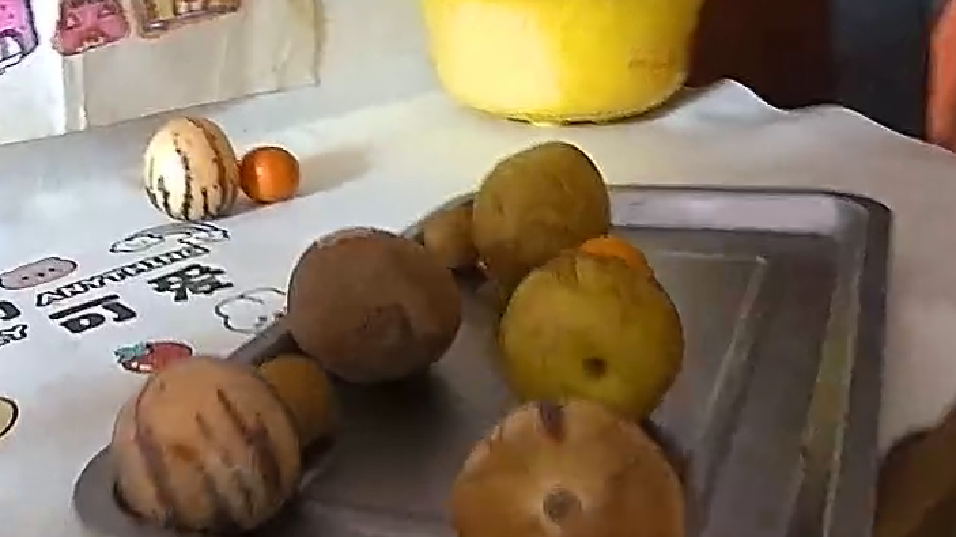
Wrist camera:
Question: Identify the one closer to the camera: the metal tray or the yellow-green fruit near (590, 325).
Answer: The closer one is the yellow-green fruit.

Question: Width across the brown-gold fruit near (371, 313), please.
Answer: Something like 5.5 centimetres.

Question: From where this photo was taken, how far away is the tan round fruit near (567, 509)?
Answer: Around 20.4 centimetres.

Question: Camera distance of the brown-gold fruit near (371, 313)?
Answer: Looks like 31.1 centimetres.

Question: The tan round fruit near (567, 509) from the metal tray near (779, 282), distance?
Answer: It comes to 21.1 centimetres.

